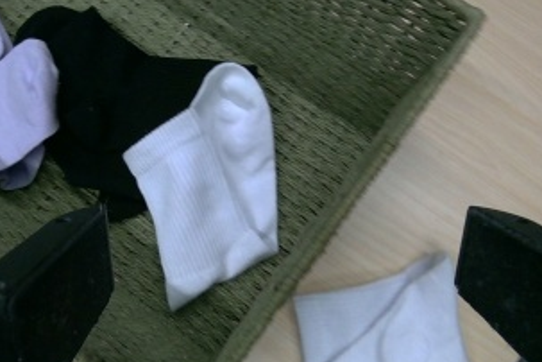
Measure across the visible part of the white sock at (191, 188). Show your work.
Actual size ~ 9.7 cm
Edge pixels: (147, 202), (271, 163)
Size in pixels = sqrt((271 - 147)**2 + (202 - 163)**2) = 130 px
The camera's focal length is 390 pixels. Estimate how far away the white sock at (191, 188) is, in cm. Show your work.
Depth = focal length * actual size / size in pixels = 390 * 9.7 / 130 = 29.1 cm
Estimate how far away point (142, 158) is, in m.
0.28
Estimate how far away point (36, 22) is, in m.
0.31
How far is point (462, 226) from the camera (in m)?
0.30
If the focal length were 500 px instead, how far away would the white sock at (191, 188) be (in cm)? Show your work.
Depth = focal length * actual size / size in pixels = 500 * 9.7 / 130 = 37.3 cm
